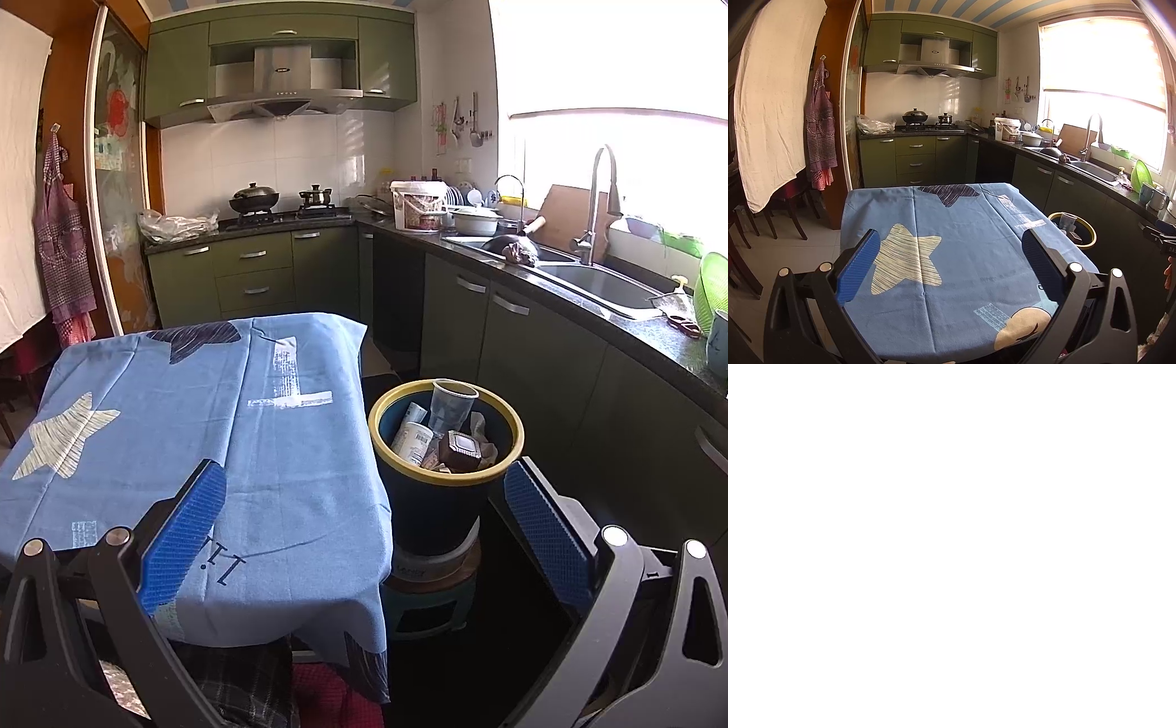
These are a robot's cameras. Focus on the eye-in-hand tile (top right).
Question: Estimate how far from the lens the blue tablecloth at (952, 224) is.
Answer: I'd estimate 48.2cm.

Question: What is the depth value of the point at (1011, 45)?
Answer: 166.7cm.

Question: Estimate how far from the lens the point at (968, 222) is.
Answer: That's 49.2cm.

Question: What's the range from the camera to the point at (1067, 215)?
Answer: Roughly 56.5cm from the viewpoint.

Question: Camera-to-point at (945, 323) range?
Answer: It's about 21.4cm away.

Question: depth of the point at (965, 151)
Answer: Close to 212.1cm.

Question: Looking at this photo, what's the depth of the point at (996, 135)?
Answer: About 151.3cm from the camera.

